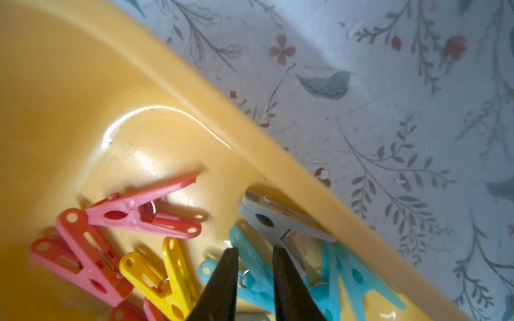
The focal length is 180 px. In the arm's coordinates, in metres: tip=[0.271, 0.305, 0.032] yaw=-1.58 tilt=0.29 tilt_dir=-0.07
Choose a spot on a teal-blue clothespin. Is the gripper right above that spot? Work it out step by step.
Teal-blue clothespin: at (251, 268)
Where the gripper would land: (255, 247)
Offset right in the image ≈ -0.002 m
Offset up in the image ≈ -0.010 m
Image right, in the arm's axes = (cos(yaw), sin(yaw)) = (cos(-1.58), sin(-1.58)) = (-0.009, -1.000)
Image up, in the arm's axes = (-sin(yaw), cos(yaw)) = (1.000, -0.009)
Move = offset right · image right + offset up · image up = -0.002 · (-0.009, -1.000) + (-0.010) · (1.000, -0.009) = (-0.010, 0.002) m
Target = tip + move = (0.271, 0.305) + (-0.010, 0.002) = (0.261, 0.307) m
Distance to move = √((-0.010)² + 0.002²) = 0.010 m
Lined up (within 0.02 m)? 0.010 < 0.02, so yes
